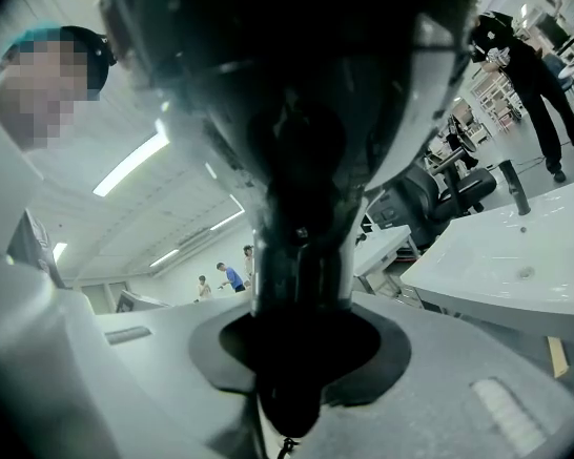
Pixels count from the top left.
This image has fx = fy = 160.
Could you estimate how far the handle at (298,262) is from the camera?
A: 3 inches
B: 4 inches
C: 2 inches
A
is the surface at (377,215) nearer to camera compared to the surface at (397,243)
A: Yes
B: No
B
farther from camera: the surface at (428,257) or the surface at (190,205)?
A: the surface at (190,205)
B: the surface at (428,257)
A
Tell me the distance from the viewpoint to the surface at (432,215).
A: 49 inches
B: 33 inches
B
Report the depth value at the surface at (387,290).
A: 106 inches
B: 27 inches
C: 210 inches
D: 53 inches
D
